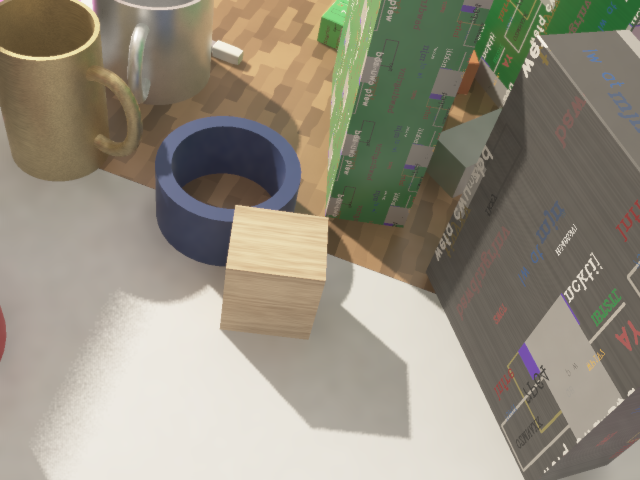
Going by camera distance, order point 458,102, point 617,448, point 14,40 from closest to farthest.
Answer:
point 617,448, point 14,40, point 458,102

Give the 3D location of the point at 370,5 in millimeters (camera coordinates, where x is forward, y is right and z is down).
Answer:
(433, 30, -141)

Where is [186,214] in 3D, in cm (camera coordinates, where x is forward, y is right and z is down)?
(45.5, -8.4, -1.6)

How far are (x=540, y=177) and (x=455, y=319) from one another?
0.461 ft

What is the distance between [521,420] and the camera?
16.59 inches

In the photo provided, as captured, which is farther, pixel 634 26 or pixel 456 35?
pixel 634 26

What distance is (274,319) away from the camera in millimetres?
447

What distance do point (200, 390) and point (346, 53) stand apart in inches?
10.56

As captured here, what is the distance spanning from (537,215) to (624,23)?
20.6cm

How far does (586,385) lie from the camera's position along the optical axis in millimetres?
360

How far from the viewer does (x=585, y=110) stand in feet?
1.090

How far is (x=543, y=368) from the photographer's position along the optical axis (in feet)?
1.289

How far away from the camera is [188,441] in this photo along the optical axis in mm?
410

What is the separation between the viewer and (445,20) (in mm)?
397

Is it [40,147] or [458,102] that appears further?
[458,102]

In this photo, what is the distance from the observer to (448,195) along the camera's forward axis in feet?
1.856

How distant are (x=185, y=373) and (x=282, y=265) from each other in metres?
0.091
